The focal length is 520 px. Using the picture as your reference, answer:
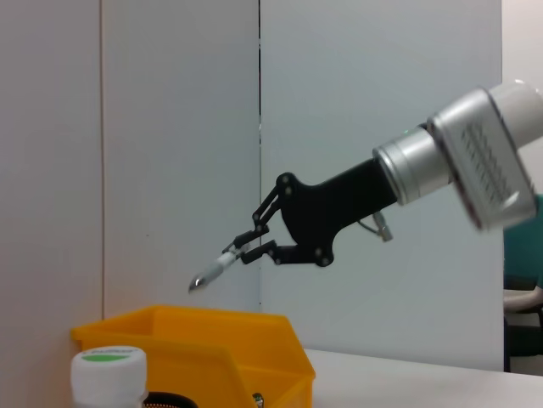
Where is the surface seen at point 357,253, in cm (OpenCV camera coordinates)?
(15.6, 8.0, 87.5)

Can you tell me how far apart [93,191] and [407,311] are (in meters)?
0.54

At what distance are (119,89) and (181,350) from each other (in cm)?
30.8

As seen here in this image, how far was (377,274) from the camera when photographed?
0.86 meters

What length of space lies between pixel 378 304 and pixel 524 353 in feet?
5.57

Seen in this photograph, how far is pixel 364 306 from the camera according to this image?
87.4 centimetres

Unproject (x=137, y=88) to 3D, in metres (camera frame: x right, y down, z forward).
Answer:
(-0.156, -0.142, 0.629)

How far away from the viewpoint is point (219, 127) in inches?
31.76

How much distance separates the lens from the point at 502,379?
737 millimetres

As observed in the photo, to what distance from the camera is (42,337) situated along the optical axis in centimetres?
50.4

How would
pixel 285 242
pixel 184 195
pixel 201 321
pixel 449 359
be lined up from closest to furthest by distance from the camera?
pixel 201 321 < pixel 184 195 < pixel 449 359 < pixel 285 242

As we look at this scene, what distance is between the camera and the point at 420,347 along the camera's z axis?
84.1 cm

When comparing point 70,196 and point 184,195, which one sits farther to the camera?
point 184,195

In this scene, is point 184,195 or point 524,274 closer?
point 184,195

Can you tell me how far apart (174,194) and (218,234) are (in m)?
0.13

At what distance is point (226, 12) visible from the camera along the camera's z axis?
82.7 cm

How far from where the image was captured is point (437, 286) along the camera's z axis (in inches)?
32.67

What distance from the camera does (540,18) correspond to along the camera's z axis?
2225 millimetres

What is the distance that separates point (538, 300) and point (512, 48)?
1260mm

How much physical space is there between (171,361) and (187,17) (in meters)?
0.47

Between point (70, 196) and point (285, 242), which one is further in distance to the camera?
point (285, 242)

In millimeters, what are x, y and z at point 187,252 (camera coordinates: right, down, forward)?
(-111, 65, 728)

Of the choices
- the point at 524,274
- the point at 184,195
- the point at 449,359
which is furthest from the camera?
the point at 524,274
